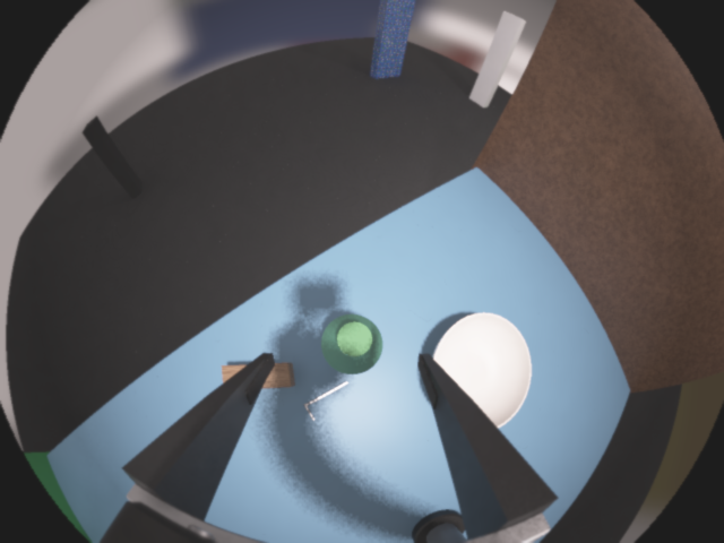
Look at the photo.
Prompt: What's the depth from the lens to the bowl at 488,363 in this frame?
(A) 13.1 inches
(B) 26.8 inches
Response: A

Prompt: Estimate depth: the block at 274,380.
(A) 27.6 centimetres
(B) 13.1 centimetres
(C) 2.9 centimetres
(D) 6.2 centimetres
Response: A

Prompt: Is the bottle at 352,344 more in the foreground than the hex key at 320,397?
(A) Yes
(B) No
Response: A

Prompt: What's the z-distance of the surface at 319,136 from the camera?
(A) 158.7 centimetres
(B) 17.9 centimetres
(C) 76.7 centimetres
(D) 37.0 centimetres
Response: A

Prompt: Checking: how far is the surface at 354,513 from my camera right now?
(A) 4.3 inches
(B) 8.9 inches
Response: B

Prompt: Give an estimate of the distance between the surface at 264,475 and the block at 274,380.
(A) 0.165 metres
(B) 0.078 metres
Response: A

